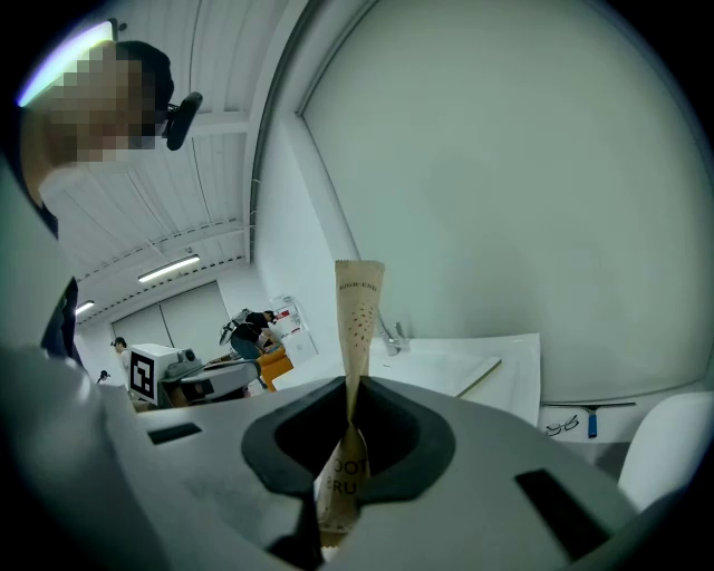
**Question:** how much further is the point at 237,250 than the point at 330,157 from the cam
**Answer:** Approximately 2.421 m.

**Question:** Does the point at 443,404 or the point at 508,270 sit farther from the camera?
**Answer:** The point at 508,270.

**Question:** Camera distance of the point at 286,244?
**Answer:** Approximately 1.443 m.

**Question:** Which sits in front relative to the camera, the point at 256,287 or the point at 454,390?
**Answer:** The point at 454,390.

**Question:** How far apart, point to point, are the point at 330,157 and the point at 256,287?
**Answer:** Approximately 3.851 m.

